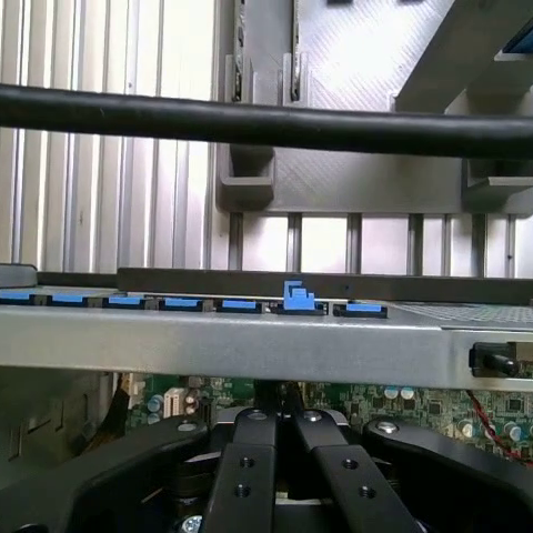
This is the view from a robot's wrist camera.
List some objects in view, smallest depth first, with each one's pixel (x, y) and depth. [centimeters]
- blue plastic clip: [368, 308]; 14.3 cm
- blue plastic clip: [240, 304]; 14.8 cm
- blue plastic clip: [169, 302]; 15.0 cm
- blue plastic clip: [70, 299]; 15.3 cm
- blue plastic clip: [132, 301]; 15.3 cm
- blue plastic clip: [295, 297]; 15.7 cm

